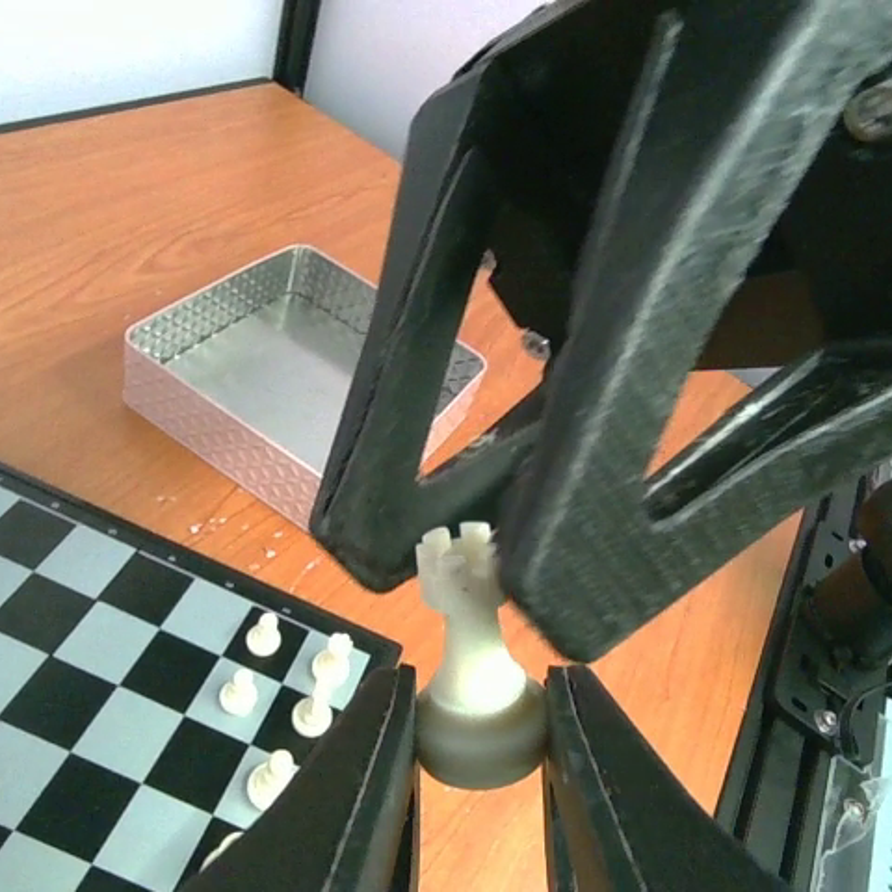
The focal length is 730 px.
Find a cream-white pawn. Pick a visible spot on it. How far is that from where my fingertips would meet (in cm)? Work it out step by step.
Where the fingertips would meet: at (483, 714), depth ~ 9.5 cm
Cream-white pawn: at (238, 695), depth ~ 32.5 cm
Forward = object depth - fingertip depth = 32.5 - 9.5 = 23.0 cm
Right of the fingertips ~ -10.7 cm
Down from the fingertips ~ 7.6 cm
Distance = sqrt(forward**2 + right**2 + down**2) = sqrt(23.0**2 + (-10.7)**2 + 7.6**2) = 26.5 cm
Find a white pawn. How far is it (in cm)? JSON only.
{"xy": [262, 640], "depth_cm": 34.3}
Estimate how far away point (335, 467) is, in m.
0.10
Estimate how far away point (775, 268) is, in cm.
11.2
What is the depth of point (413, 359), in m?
0.10
